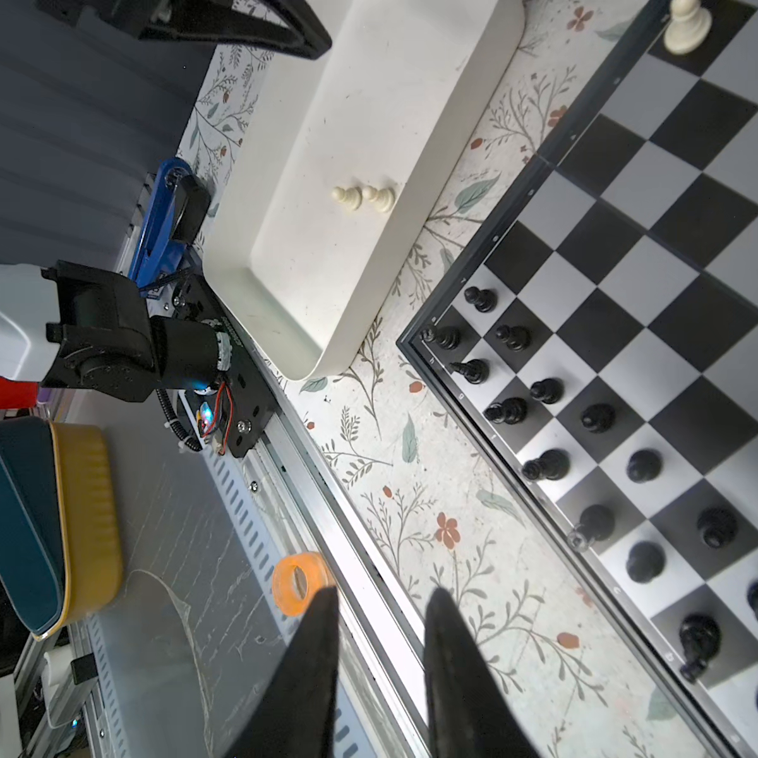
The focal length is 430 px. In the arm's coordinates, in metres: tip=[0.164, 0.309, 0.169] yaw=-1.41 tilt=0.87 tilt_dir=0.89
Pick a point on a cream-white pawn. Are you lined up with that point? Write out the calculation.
Cream-white pawn: at (688, 27)
Going straight down, the gripper lands at: (559, 515)
Offset right in the image ≈ 0.068 m
Offset up in the image ≈ 0.192 m
Image right, in the arm's axes = (cos(yaw), sin(yaw)) = (cos(-1.41), sin(-1.41)) = (0.160, -0.987)
Image up, in the arm's axes = (-sin(yaw), cos(yaw)) = (0.987, 0.160)
Move = offset right * image right + offset up * image up = 0.068 * (0.160, -0.987) + 0.192 * (0.987, 0.160) = (0.200, -0.036) m
Target = tip + move = (0.164, 0.309) + (0.200, -0.036) = (0.364, 0.273) m
Length of the move = sqrt(0.200^2 + (-0.036)^2) = 0.203 m
Lined up (within 0.02 m)? 0.203 >= 0.02, so no
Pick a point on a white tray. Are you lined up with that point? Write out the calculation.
White tray: at (368, 114)
Going straight down, the gripper lands at: (559, 515)
Offset right in the image ≈ -0.125 m
Offset up in the image ≈ 0.260 m
Image right, in the arm's axes = (cos(yaw), sin(yaw)) = (cos(-1.41), sin(-1.41)) = (0.160, -0.987)
Image up, in the arm's axes = (-sin(yaw), cos(yaw)) = (0.987, 0.160)
Move = offset right * image right + offset up * image up = -0.125 * (0.160, -0.987) + 0.260 * (0.987, 0.160) = (0.237, 0.165) m
Target = tip + move = (0.164, 0.309) + (0.237, 0.165) = (0.401, 0.474) m
Length of the move = sqrt(0.237^2 + 0.165^2) = 0.289 m
Lined up (within 0.02 m)? 0.289 >= 0.02, so no
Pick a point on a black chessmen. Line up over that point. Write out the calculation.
Black chessmen: at (482, 298)
Going straight down, the gripper lands at: (559, 515)
Offset right in the image ≈ -0.028 m
Offset up in the image ≈ 0.102 m
Image right, in the arm's axes = (cos(yaw), sin(yaw)) = (cos(-1.41), sin(-1.41)) = (0.160, -0.987)
Image up, in the arm's axes = (-sin(yaw), cos(yaw)) = (0.987, 0.160)
Move = offset right * image right + offset up * image up = -0.028 * (0.160, -0.987) + 0.102 * (0.987, 0.160) = (0.096, 0.044) m
Target = tip + move = (0.164, 0.309) + (0.096, 0.044) = (0.260, 0.353) m
Length of the move = sqrt(0.096^2 + 0.044^2) = 0.106 m
Lined up before moving (within 0.02 m)? 0.106 >= 0.02, so no
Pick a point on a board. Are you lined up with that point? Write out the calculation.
Board: at (751, 285)
Going straight down, the gripper lands at: (559, 515)
Offset right in the image ≈ 0.078 m
Offset up in the image ≈ 0.089 m
Image right, in the arm's axes = (cos(yaw), sin(yaw)) = (cos(-1.41), sin(-1.41)) = (0.160, -0.987)
Image up, in the arm's axes = (-sin(yaw), cos(yaw)) = (0.987, 0.160)
Move = offset right * image right + offset up * image up = 0.078 * (0.160, -0.987) + 0.089 * (0.987, 0.160) = (0.100, -0.063) m
Target = tip + move = (0.164, 0.309) + (0.100, -0.063) = (0.264, 0.246) m
Length of the move = sqrt(0.100^2 + (-0.063)^2) = 0.118 m
Lined up (within 0.02 m)? 0.118 >= 0.02, so no
